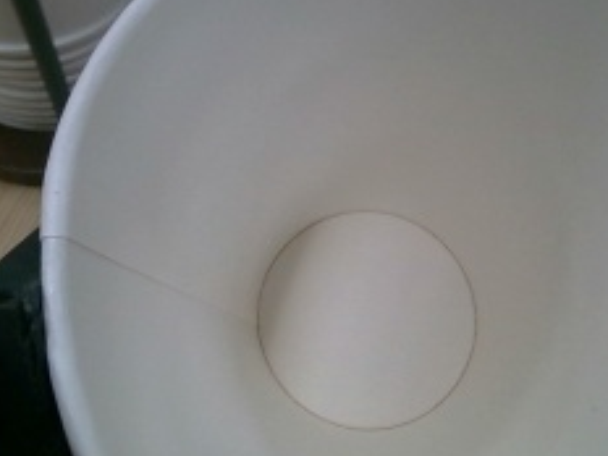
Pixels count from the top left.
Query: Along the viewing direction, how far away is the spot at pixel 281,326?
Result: roughly 0.13 m
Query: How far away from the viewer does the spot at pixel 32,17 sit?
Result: roughly 0.14 m
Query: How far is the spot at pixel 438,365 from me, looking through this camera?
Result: roughly 0.13 m
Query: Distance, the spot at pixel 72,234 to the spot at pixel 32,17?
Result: roughly 0.10 m
